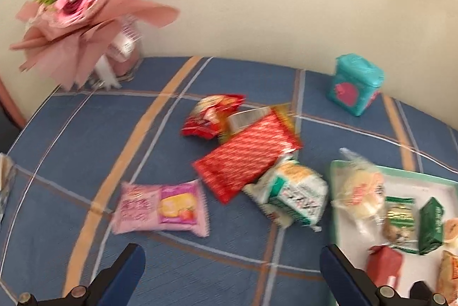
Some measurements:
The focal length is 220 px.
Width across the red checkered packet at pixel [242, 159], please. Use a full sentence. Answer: Width-wise, the red checkered packet at pixel [242, 159] comes in at 0.054 m.
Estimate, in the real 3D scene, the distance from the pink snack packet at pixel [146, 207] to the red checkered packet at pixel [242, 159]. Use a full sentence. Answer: The pink snack packet at pixel [146, 207] and the red checkered packet at pixel [242, 159] are 0.119 m apart.
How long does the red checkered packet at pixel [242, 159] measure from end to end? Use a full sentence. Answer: The estimate for the length of the red checkered packet at pixel [242, 159] is 0.117 m.
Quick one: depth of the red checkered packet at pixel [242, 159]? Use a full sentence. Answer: The scene depth at the red checkered packet at pixel [242, 159] is 0.246 m.
